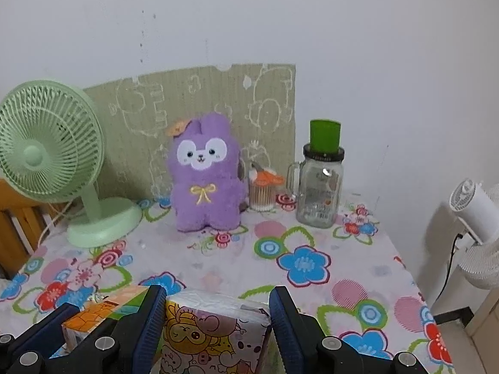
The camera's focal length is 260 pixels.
Need depth of the cartoon-print tissue pack near (x=216, y=337) from the camera.
(1) 62 millimetres (2) 108 millimetres (3) 188 millimetres
=> 2
Need depth of the purple plush toy from the camera.
(1) 451 millimetres (2) 288 millimetres
=> 1
I'm curious how wide the purple plush toy is.
(1) 290 millimetres (2) 78 millimetres (3) 187 millimetres (4) 121 millimetres
=> 4
